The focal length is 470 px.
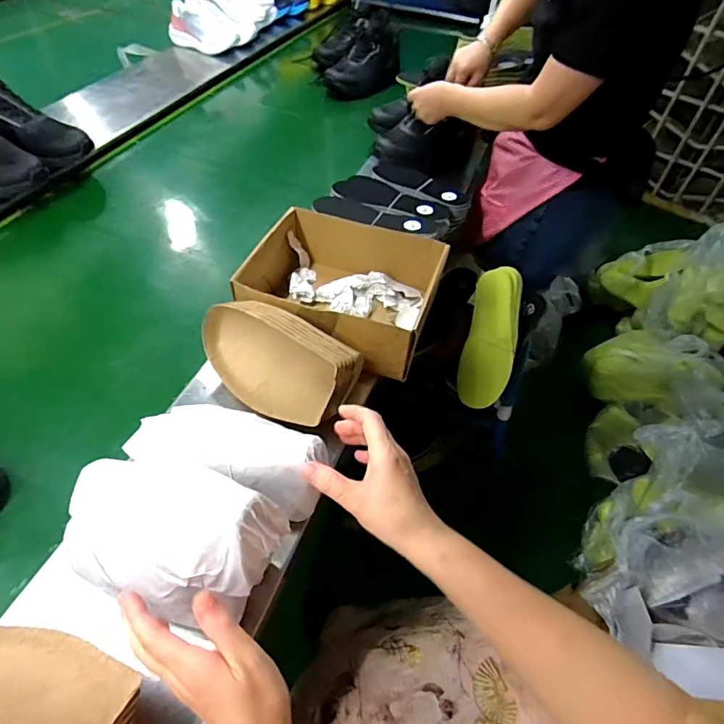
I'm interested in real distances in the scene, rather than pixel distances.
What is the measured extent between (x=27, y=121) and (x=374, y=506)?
105.4 centimetres

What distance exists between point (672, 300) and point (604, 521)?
75.5 cm

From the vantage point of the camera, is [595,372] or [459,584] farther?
[595,372]

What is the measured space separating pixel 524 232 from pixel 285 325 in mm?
731

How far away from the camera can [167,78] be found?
134.4cm

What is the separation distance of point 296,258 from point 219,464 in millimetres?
427

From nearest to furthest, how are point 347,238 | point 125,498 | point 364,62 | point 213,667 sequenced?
point 213,667, point 125,498, point 347,238, point 364,62

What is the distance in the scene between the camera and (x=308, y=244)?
0.828 metres

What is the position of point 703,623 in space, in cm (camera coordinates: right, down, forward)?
(58.5, 45.2, 79.5)

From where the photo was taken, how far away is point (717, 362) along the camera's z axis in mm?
1408

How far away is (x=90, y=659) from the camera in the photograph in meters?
0.379

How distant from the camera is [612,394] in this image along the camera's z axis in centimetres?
152.3

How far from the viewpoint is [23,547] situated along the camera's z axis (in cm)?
52.9

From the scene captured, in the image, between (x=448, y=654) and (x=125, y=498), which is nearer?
(x=125, y=498)

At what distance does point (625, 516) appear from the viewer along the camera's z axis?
1084mm

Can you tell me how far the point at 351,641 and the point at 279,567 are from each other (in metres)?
0.281

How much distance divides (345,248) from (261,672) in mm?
657

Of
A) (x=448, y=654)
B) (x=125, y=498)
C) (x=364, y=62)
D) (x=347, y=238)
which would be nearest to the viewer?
(x=125, y=498)

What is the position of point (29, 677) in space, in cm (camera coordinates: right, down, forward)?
(-27.5, 26.1, 36.0)

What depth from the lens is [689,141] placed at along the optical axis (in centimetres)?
198.0

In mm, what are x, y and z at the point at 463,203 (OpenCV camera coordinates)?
(187, -290, 922)

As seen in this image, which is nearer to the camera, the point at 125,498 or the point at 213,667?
the point at 213,667

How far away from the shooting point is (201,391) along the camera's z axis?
64.4 cm
